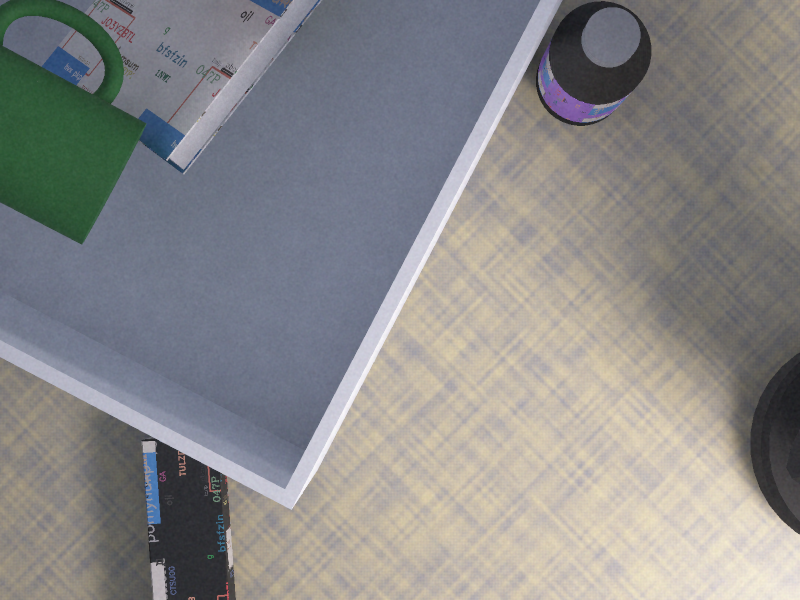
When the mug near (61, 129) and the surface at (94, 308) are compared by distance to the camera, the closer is the mug near (61, 129).
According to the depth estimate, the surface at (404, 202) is 91.7 centimetres from the camera.
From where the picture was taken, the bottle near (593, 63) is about 80.0 centimetres away.
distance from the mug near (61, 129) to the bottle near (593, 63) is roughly 28.7 centimetres
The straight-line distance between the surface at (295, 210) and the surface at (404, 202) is 6.8 centimetres.
